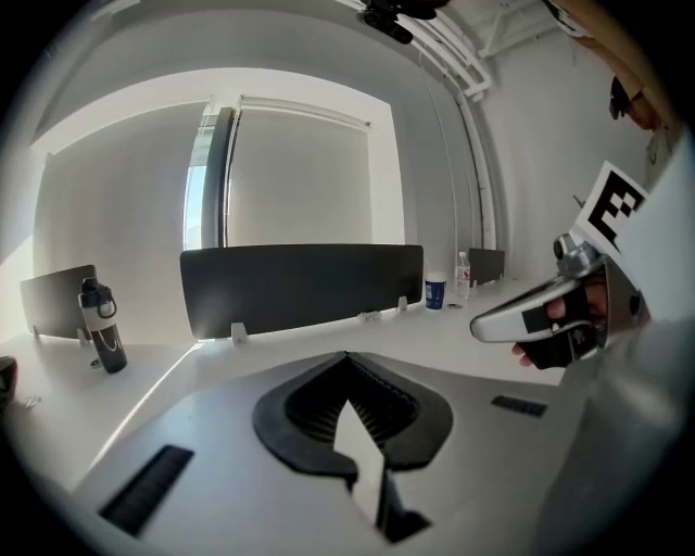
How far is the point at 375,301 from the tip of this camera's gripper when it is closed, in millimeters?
440

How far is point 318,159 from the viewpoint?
65.7cm

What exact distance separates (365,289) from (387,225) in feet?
1.262

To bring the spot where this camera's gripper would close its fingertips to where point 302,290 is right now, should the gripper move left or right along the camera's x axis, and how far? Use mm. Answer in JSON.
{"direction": "left", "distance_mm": 123}

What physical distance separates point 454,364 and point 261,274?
48.6cm

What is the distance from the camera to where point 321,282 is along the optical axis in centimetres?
45.2

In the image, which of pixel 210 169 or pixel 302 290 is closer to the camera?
pixel 302 290

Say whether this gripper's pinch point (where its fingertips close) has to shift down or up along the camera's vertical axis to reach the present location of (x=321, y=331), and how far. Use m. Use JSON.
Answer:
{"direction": "down", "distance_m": 0.109}

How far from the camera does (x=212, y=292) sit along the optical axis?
332 mm

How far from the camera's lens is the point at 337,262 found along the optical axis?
463 mm

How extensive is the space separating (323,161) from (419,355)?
835 millimetres

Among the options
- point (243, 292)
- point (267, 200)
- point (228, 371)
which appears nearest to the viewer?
point (228, 371)

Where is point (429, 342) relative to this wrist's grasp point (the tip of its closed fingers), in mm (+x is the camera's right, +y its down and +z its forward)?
(207, 117, 262)

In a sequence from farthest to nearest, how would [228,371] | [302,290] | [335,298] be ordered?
[335,298] > [302,290] > [228,371]

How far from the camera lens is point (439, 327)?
443mm

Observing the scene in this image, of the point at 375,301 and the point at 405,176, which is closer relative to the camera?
the point at 375,301

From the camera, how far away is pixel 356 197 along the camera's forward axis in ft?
2.502

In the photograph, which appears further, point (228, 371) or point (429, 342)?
point (429, 342)

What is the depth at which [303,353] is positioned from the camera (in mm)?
350

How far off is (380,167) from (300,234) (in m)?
0.522

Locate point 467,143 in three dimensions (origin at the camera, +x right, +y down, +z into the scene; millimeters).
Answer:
(1064, -1150, 985)

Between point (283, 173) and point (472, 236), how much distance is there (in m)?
1.274

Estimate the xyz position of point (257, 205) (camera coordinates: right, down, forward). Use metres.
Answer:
(-0.347, -0.279, 0.577)

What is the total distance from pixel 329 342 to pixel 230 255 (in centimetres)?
32.5

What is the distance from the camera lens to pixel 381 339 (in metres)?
0.408

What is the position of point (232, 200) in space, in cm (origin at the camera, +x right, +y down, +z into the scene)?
(-43.8, -29.6, 53.2)

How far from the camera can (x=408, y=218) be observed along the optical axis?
0.666 meters
